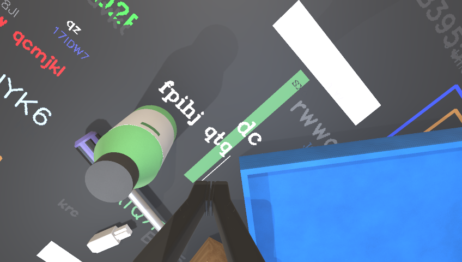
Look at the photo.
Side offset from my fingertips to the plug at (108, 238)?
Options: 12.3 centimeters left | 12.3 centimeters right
12.3 centimeters left
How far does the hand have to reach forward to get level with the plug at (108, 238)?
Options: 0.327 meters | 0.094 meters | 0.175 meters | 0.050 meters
0.094 meters
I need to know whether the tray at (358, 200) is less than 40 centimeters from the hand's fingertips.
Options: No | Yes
Yes
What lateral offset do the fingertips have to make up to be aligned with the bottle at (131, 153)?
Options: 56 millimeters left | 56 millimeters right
56 millimeters left
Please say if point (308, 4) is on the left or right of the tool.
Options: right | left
right
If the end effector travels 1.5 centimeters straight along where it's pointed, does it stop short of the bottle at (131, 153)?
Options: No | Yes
Yes
